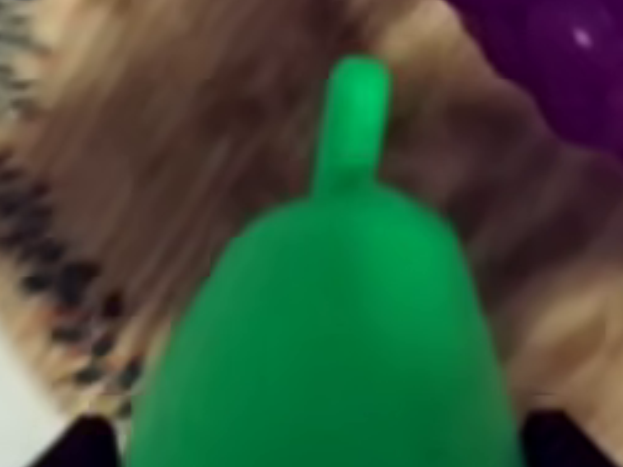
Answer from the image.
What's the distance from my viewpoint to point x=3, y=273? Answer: 0.213 m
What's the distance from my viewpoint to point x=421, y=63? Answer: 0.195 m
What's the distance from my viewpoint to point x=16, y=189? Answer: 0.208 m
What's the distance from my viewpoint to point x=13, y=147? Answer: 0.205 m
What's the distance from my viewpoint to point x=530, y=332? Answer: 0.210 m
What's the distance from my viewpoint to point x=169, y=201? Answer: 0.208 m
